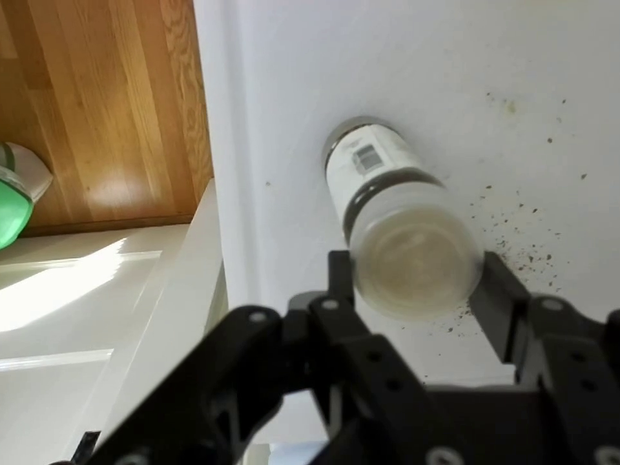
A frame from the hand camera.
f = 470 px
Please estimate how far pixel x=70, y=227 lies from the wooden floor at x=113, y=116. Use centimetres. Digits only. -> 35.8
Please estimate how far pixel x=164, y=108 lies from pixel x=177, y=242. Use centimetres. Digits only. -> 33.9
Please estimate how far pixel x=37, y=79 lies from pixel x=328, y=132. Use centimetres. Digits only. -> 117.5
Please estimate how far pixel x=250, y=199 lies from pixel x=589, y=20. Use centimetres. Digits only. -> 19.7
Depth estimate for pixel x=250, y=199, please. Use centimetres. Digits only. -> 26.9
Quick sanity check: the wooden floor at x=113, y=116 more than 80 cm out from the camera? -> Yep.
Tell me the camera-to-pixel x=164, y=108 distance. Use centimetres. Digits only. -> 120.5
